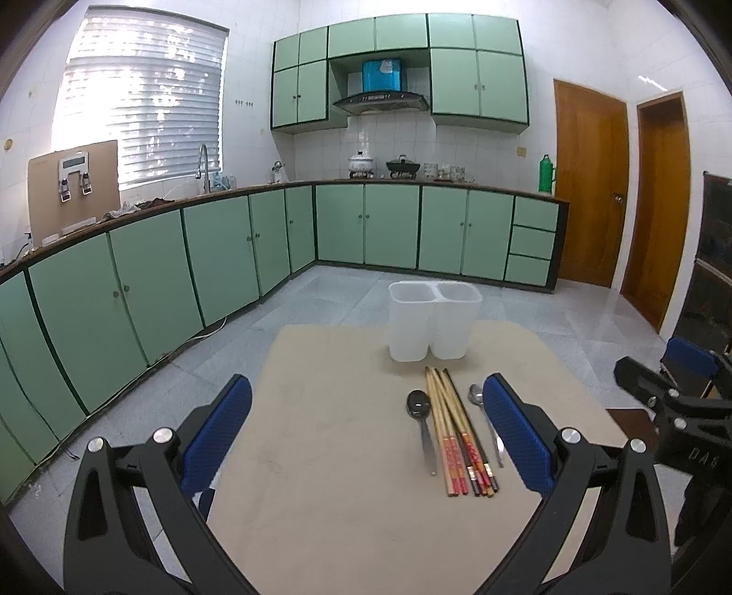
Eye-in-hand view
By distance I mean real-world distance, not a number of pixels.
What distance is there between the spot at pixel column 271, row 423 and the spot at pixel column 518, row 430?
Looks like 0.34 m.
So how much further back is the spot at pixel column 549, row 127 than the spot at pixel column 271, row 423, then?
By about 1.49 m.
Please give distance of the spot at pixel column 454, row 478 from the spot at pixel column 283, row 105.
Roughly 2.91 m in a straight line.
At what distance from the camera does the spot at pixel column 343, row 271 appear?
Its depth is about 2.44 m.
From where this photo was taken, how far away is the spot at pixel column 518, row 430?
Roughly 0.08 m.
